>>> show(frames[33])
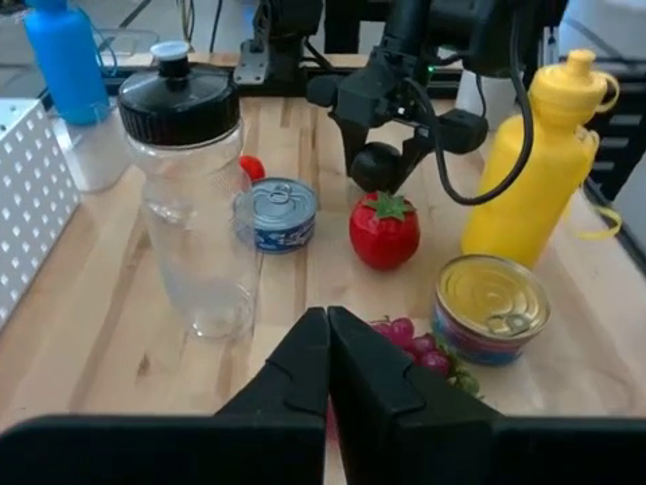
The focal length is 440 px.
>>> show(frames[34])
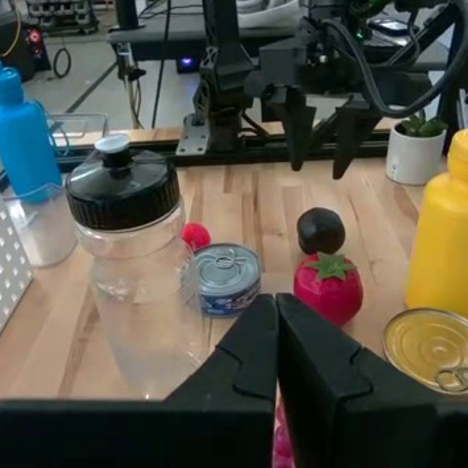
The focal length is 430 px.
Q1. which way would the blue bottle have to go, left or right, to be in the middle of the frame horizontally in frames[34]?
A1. Right

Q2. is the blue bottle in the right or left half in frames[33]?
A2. Left

